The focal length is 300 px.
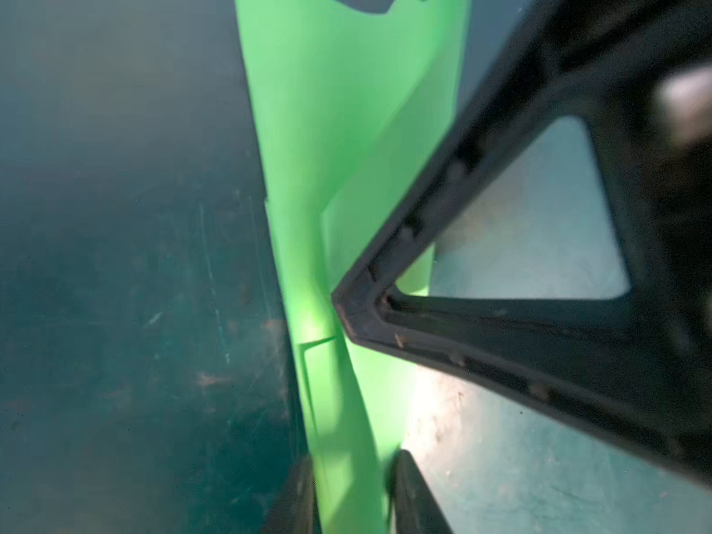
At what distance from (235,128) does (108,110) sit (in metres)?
0.035

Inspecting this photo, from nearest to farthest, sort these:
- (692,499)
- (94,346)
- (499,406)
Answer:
(94,346), (499,406), (692,499)

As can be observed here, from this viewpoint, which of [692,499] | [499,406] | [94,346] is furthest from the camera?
[692,499]

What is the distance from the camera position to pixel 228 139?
9.7cm

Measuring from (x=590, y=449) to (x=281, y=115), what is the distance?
6.90 inches

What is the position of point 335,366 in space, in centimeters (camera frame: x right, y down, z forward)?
(-0.7, 3.1, 9.9)

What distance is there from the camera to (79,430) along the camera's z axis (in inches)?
3.17

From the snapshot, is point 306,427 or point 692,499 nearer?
point 306,427

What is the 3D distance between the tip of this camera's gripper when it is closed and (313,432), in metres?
0.014

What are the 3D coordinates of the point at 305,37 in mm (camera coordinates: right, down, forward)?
(-17, -74, 106)

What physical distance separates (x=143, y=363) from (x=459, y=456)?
11.1 centimetres

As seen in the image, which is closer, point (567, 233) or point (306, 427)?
point (306, 427)

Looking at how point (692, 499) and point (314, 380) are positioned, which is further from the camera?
point (692, 499)

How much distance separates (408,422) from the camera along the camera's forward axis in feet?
0.345

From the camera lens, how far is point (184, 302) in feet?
0.294

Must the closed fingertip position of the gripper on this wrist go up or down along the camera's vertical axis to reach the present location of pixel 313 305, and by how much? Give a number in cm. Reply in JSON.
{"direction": "up", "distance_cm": 4.2}

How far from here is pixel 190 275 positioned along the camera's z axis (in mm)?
91

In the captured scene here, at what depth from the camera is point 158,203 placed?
9.0cm

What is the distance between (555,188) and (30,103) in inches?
7.19

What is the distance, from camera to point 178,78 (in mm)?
94

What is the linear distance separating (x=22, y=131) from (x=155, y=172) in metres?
0.033

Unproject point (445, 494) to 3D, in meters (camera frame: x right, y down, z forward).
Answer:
(0.033, 0.078, 0.107)

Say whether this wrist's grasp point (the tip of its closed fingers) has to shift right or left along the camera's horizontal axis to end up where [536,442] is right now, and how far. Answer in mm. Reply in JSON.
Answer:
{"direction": "right", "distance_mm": 75}

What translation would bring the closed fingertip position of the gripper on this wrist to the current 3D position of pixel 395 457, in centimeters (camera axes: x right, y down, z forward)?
(1.5, 0.8, 1.0)

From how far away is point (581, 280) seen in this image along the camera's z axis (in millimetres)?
131

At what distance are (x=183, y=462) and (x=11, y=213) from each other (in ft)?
0.261

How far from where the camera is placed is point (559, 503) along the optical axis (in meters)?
0.119
